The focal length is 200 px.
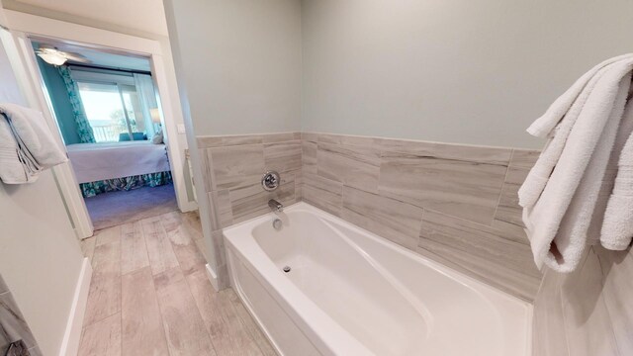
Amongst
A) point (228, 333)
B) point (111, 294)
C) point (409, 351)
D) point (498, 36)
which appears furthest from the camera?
point (111, 294)

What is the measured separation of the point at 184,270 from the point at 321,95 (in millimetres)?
1817

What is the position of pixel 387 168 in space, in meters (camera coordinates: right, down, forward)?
(0.43, -0.06, 1.21)

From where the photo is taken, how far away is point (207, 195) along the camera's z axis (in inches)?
50.7

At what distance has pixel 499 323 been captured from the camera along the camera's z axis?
0.80m

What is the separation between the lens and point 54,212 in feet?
4.14

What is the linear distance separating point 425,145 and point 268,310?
1198 mm

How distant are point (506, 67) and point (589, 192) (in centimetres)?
64

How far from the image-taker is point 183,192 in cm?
267

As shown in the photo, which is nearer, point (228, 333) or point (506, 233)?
point (506, 233)

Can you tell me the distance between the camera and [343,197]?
4.97ft

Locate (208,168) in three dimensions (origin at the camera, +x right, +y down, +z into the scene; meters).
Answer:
(-0.69, -0.06, 1.25)

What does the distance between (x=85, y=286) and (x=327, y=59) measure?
2.35 meters

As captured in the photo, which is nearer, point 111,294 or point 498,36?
point 498,36

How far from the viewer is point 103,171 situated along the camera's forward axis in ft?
9.93

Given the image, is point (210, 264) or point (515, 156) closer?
point (515, 156)

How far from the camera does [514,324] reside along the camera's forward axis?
79cm

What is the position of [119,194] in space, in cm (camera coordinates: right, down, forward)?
(-348, 29, 349)

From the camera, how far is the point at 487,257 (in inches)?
36.6

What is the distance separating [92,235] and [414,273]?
3.11m

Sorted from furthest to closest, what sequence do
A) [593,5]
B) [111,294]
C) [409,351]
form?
1. [111,294]
2. [409,351]
3. [593,5]

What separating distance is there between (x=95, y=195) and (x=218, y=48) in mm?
4099

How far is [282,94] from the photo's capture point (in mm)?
1523
